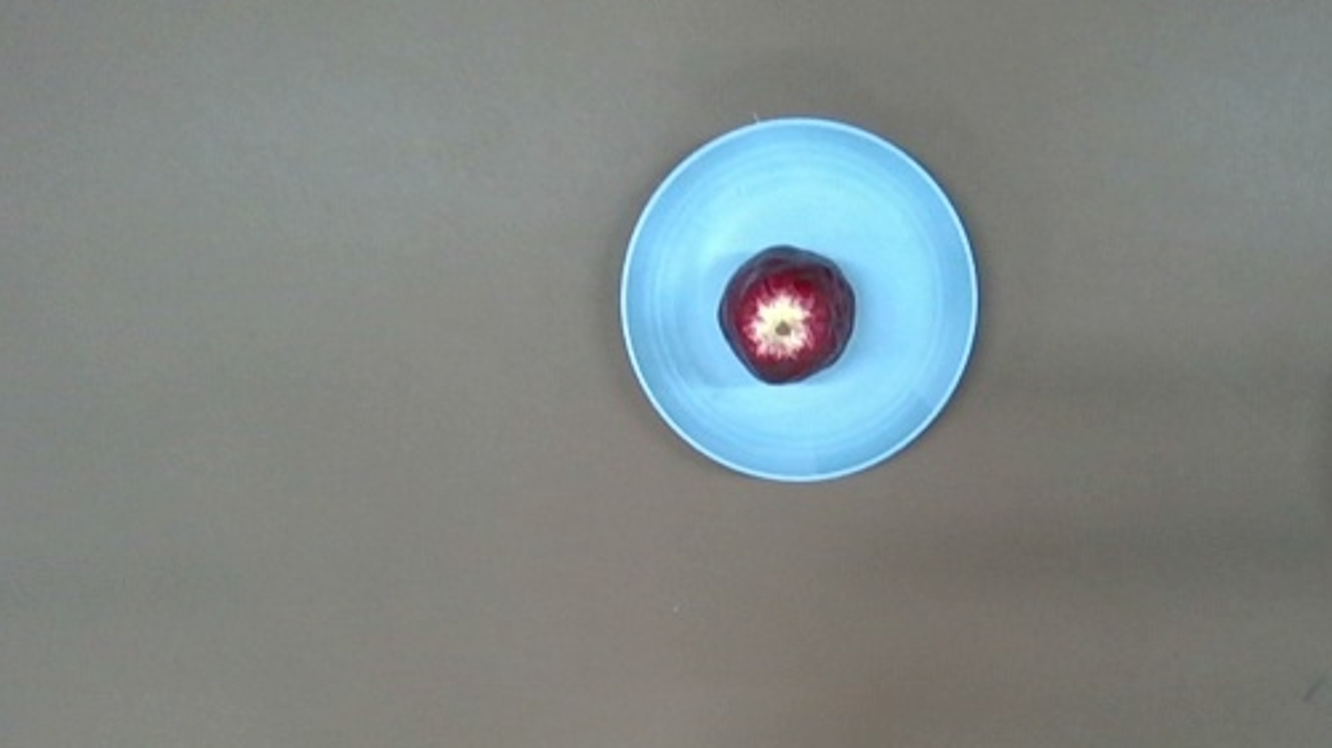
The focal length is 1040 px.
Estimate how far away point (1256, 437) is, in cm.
62.2
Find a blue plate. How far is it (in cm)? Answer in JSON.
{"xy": [821, 187], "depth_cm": 57.8}
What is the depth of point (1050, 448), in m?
0.624
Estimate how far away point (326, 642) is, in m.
0.656
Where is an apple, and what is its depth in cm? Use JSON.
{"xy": [787, 312], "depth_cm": 51.9}
